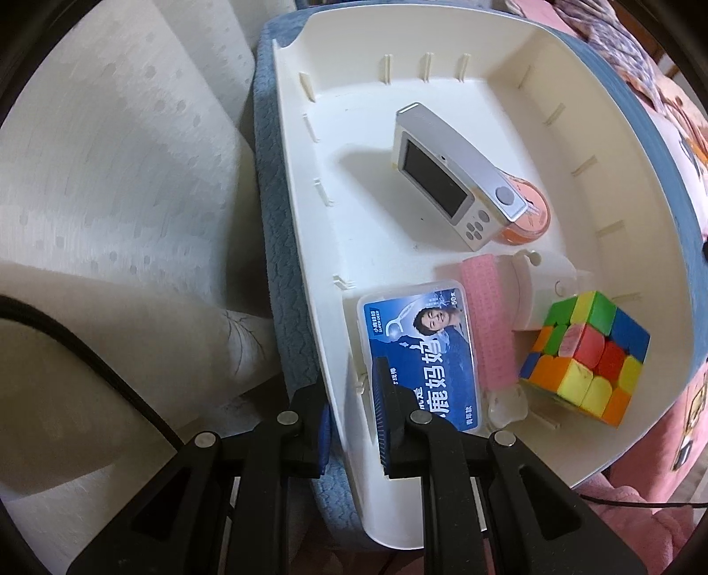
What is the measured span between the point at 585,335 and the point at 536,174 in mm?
401

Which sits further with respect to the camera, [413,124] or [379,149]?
[379,149]

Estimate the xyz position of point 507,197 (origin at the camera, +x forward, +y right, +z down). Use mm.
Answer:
(304, 200, -130)

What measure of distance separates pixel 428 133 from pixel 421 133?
0.011m

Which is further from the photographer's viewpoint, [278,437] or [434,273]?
[434,273]

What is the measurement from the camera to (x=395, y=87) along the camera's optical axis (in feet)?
1.637

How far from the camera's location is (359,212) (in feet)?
1.522

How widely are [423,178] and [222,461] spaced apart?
17.67 inches

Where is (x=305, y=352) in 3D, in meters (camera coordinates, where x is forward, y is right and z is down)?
(0.458, -0.087, 0.097)

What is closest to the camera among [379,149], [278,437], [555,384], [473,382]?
[278,437]

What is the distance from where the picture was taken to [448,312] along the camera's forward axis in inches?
13.58

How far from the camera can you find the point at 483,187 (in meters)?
0.309

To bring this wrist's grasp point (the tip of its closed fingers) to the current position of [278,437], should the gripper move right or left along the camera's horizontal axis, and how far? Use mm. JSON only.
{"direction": "left", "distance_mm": 24}

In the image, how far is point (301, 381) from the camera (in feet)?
1.489

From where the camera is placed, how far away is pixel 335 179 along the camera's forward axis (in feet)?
1.557

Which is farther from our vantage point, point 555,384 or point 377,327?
point 377,327

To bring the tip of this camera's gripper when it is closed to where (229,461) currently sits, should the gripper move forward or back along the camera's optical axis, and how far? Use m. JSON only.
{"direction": "back", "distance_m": 0.065}

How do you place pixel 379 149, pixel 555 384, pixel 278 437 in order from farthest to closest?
pixel 379 149 > pixel 555 384 > pixel 278 437

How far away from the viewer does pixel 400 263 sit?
447 millimetres

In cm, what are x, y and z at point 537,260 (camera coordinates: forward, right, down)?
(38.2, 30.5, -5.9)

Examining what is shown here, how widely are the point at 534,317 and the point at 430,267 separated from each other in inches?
7.70

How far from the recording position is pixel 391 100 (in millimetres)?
495

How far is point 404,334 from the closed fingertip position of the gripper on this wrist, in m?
0.224

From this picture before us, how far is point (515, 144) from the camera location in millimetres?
464

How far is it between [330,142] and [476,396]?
0.524 meters

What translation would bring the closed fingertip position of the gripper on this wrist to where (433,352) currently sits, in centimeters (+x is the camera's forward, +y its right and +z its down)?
(20.8, 10.1, 3.9)

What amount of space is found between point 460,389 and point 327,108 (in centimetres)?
60.5
